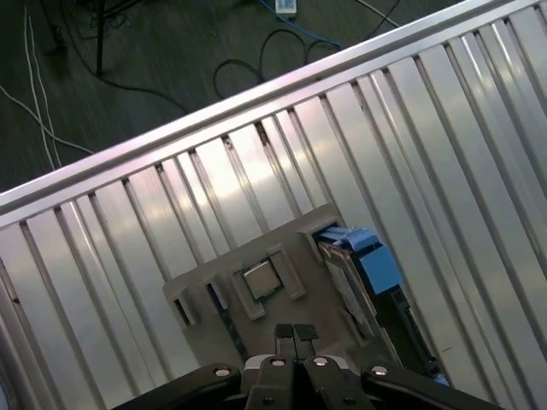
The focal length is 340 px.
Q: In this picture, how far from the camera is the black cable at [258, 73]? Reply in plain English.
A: The camera is 48.4 inches from the black cable at [258, 73].
